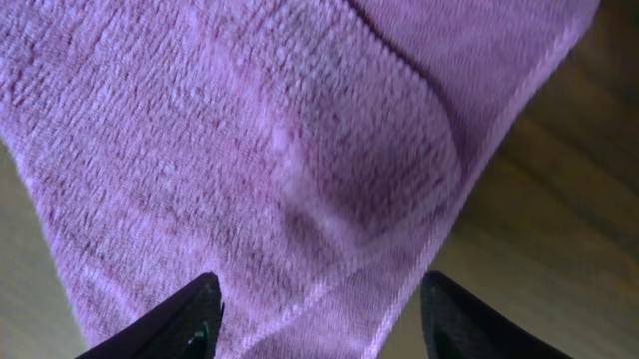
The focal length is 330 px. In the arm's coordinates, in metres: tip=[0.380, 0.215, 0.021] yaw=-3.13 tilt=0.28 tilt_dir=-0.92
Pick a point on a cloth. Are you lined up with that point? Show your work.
Cloth: pixel (252, 139)
Spot straight below the gripper: (330, 252)
Gap right in the picture: about -0.030 m
Gap up in the picture: about 0.042 m
Picture right, in the arm's axes = (cos(yaw), sin(yaw)) = (cos(-3.13), sin(-3.13)) = (-1.000, -0.012)
Picture up, in the arm's axes = (-sin(yaw), cos(yaw)) = (0.012, -1.000)
Move = gap right * picture right + gap up * picture up = -0.030 * (-1.000, -0.012) + 0.042 * (0.012, -1.000) = (0.031, -0.042) m
Target = tip + move = (0.380, 0.215) + (0.031, -0.042) = (0.411, 0.173) m
Distance to move = sqrt(0.031^2 + (-0.042)^2) = 0.052 m
Lined up (within 0.02 m)? 0.052 >= 0.02, so no
